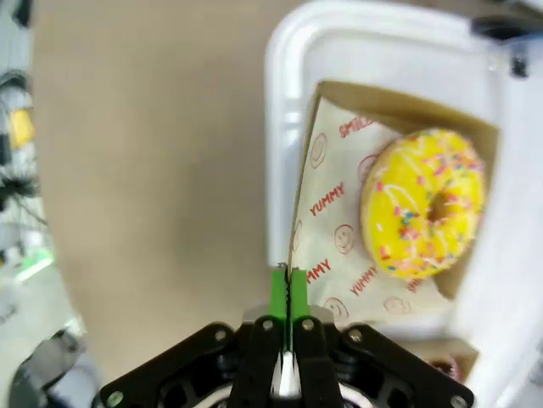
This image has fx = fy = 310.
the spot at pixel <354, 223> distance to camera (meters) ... 0.20
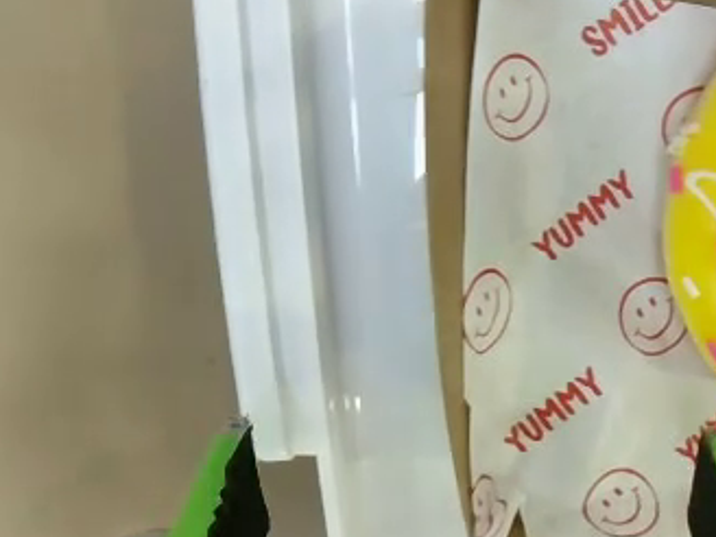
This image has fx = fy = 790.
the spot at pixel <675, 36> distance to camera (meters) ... 0.15
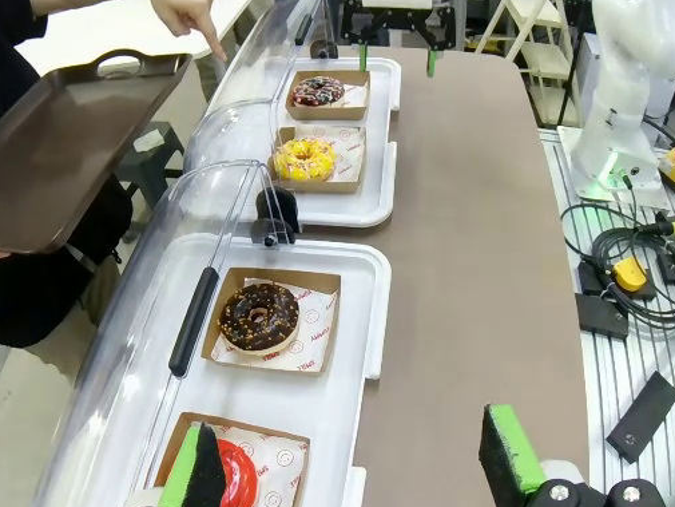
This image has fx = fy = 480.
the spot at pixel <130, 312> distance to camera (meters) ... 0.41
